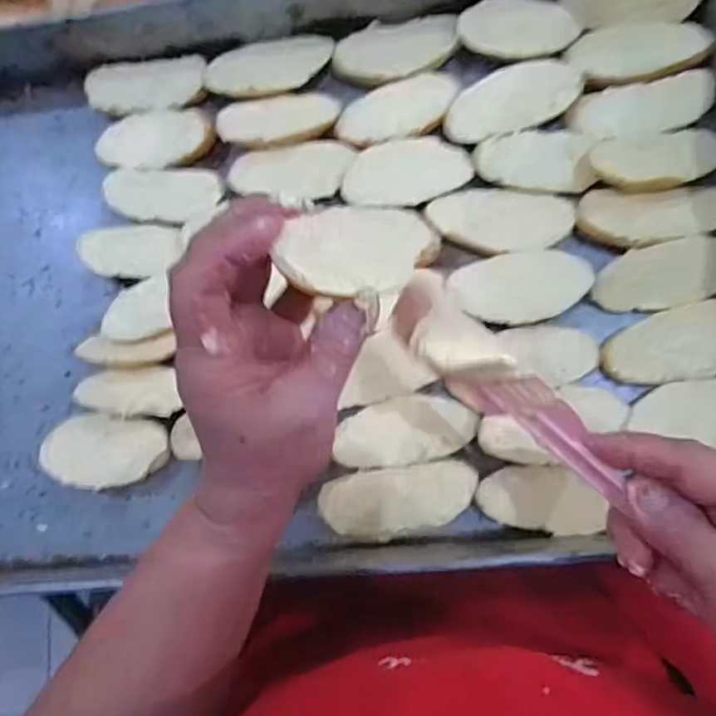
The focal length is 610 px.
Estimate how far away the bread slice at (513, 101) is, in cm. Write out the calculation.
Opposite edges: (443, 120), (583, 79)
Real size ≈ 9.4 cm
Size in pixels = √((583 - 443)² + (120 - 79)²) = 146 px
Depth = focal length · real size / size in pixels = 610 · 9.4 / 146 = 39.3 cm
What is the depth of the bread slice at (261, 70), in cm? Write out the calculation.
Opposite edges: (203, 76), (332, 56)
Real size ≈ 8.9 cm
Size in pixels = √((332 - 203)² + (76 - 56)²) = 131 px
Depth = focal length · real size / size in pixels = 610 · 8.9 / 131 = 41.4 cm
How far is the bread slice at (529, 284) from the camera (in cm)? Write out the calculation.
Opposite edges: (451, 292), (594, 273)
Real size ≈ 9.1 cm
Size in pixels = √((594 - 451)² + (292 - 273)²) = 144 px
Depth = focal length · real size / size in pixels = 610 · 9.1 / 144 = 38.5 cm
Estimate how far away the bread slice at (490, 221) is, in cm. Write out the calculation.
Opposite edges: (424, 217), (575, 217)
Real size ≈ 9.6 cm
Size in pixels = 575 - 424 = 151 px
Depth = focal length · real size / size in pixels = 610 · 9.6 / 151 = 38.8 cm
